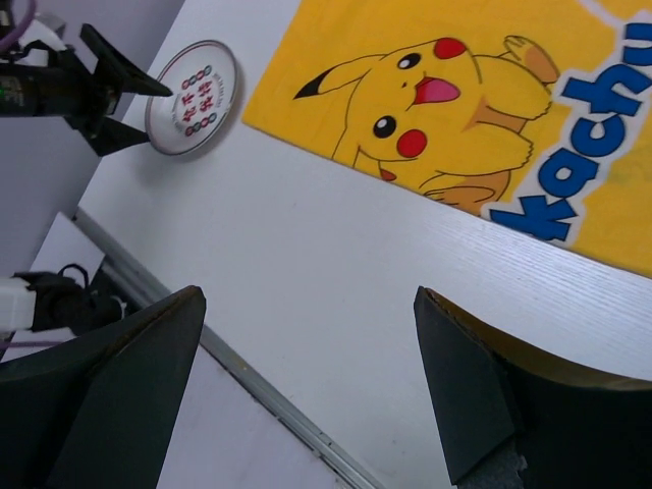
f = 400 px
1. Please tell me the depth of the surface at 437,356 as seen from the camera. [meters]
It's 0.121 m away.
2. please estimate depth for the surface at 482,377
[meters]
0.087 m or so.
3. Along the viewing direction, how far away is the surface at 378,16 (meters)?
The depth is 0.519 m.
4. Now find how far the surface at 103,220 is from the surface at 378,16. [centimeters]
Best guess: 56.7 cm.
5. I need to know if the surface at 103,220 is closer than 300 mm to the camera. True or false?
false
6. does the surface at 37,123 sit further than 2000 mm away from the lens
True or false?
false
